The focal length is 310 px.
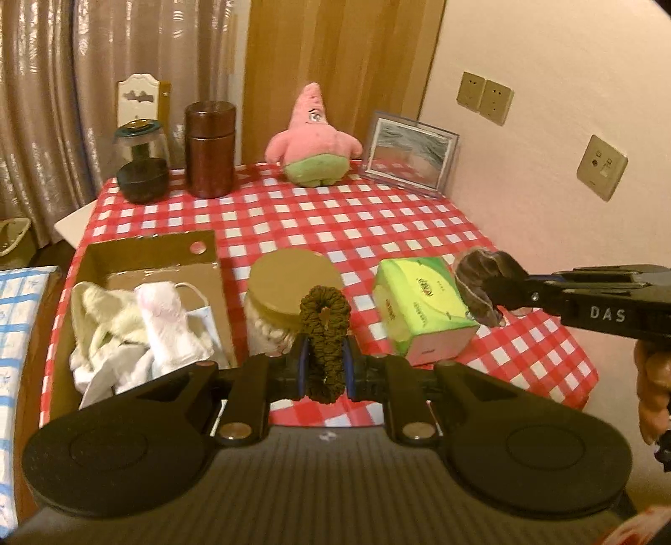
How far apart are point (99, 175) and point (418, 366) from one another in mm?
1733

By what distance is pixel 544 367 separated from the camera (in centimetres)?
39.6

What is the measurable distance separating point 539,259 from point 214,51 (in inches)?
60.27

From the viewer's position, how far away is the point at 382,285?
0.418m

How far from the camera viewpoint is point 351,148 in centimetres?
70.9

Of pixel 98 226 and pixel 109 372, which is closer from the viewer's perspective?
pixel 109 372

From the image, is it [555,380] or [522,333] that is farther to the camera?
[522,333]

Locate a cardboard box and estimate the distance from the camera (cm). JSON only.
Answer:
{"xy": [160, 260], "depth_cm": 44.0}

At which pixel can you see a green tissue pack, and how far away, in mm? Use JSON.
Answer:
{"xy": [423, 307], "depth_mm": 354}

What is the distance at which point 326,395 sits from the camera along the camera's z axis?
150mm

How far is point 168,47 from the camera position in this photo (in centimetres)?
105.0

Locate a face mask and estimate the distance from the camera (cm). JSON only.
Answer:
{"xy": [201, 314], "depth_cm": 39.7}

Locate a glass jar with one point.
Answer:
(140, 163)

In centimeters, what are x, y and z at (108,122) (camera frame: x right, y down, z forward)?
(-110.4, -72.0, 116.7)

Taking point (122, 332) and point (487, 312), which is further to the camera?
point (122, 332)

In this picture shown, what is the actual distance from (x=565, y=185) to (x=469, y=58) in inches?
15.69

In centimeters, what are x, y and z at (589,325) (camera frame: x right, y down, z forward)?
(13.6, 3.1, 11.8)

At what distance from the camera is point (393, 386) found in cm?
8.4

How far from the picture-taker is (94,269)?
38.3cm

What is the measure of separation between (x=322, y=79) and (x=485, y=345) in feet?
2.215

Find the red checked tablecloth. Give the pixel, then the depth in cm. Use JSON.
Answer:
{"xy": [335, 226], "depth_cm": 60.2}

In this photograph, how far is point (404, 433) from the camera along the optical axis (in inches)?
2.32

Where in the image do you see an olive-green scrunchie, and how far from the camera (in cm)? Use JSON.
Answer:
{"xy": [325, 331], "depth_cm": 15.8}
